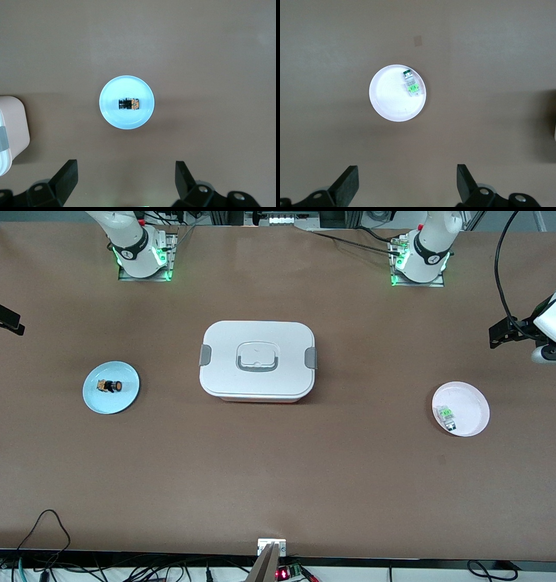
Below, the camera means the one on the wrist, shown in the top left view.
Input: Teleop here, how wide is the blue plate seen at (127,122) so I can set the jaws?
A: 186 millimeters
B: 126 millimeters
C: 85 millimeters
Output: A
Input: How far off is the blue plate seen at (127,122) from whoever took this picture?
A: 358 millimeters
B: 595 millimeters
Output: B
